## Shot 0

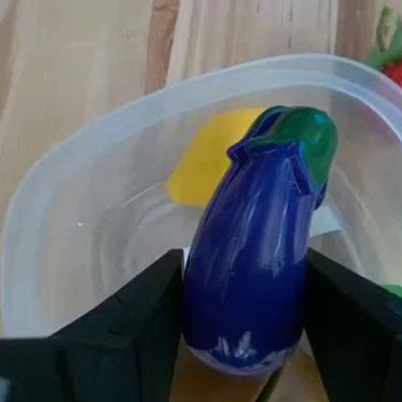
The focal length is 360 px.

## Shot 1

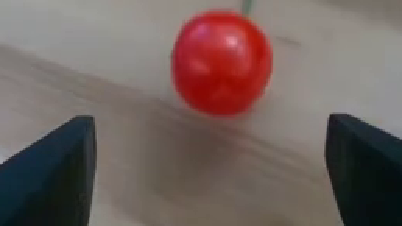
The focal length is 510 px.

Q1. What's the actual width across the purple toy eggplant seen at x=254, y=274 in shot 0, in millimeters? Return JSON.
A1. {"value_mm": 28}

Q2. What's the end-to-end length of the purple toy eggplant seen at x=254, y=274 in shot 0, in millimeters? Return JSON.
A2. {"value_mm": 71}

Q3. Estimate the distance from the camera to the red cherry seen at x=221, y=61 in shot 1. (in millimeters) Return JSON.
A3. {"value_mm": 117}

